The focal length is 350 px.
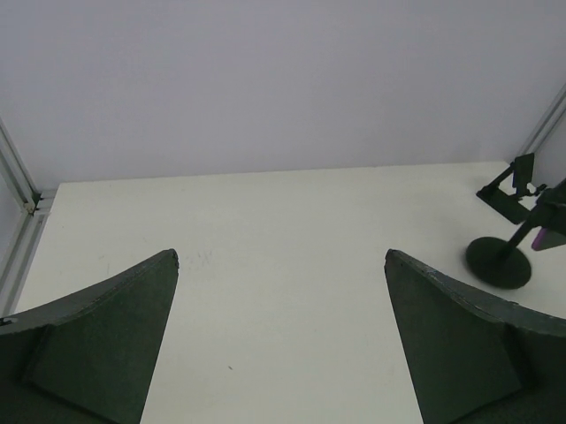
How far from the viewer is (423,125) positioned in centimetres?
80.1

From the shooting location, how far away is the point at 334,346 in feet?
1.66

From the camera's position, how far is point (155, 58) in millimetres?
578

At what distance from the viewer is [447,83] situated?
735mm

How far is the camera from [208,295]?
0.55 meters

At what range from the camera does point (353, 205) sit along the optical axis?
2.421ft

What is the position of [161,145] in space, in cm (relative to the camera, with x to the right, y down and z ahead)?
(-24.8, -14.5, 69.1)

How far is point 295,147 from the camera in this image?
0.77m

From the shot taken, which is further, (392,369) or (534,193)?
(534,193)

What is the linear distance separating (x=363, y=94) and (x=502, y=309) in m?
0.69

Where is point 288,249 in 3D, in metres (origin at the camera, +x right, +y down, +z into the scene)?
(0.006, 0.058, 0.632)

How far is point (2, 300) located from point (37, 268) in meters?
0.06

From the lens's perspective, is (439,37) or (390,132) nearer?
(439,37)

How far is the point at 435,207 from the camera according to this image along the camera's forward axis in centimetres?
76.5

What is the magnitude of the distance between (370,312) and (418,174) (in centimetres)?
43.8

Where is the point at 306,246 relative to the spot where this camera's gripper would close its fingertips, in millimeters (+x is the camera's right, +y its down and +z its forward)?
(40, 37, 490)

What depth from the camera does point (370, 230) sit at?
68.9 cm

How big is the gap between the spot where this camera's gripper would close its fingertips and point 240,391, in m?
0.37

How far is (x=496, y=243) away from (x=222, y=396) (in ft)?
1.83

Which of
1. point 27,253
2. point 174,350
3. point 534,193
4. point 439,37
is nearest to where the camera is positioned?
point 174,350

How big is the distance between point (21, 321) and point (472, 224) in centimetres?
80.1

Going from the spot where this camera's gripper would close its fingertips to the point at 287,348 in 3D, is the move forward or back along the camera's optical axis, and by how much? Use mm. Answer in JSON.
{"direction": "forward", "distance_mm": 346}

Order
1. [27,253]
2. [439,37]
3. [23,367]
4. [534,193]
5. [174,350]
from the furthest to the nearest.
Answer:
[534,193] → [439,37] → [27,253] → [174,350] → [23,367]

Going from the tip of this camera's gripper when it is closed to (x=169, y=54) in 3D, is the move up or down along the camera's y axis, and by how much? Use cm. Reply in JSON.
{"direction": "up", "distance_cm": 29.1}

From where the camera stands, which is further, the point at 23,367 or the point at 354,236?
the point at 354,236

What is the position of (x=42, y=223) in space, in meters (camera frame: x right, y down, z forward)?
(-0.453, 0.012, 0.641)

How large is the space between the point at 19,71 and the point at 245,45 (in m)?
0.36
